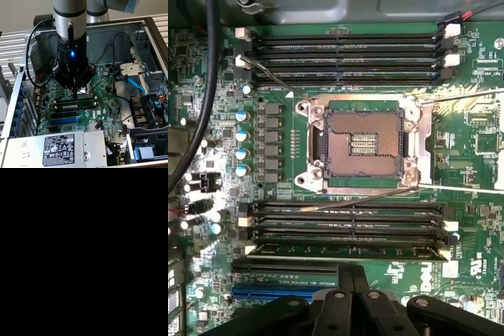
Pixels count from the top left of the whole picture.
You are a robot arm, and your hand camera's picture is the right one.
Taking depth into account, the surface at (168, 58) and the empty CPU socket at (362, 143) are six inches apart.
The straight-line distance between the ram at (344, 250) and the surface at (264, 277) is three inches.
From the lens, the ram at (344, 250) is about eight inches away.
